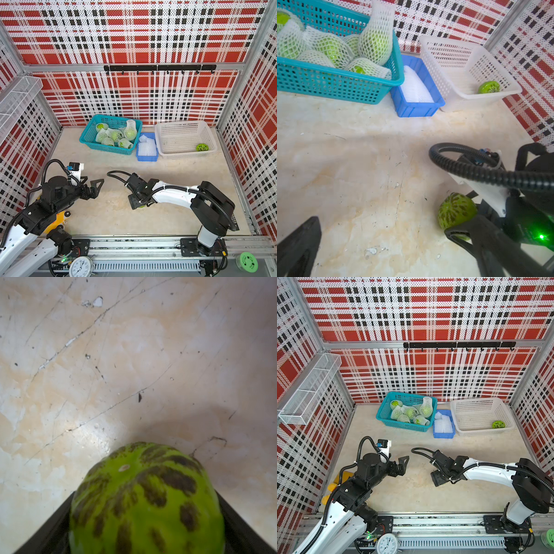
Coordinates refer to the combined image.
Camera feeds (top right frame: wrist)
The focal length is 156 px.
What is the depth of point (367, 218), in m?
0.282
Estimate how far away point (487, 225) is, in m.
0.083
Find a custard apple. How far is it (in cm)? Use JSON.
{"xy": [457, 211], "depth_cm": 27.5}
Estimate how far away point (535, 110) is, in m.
0.654
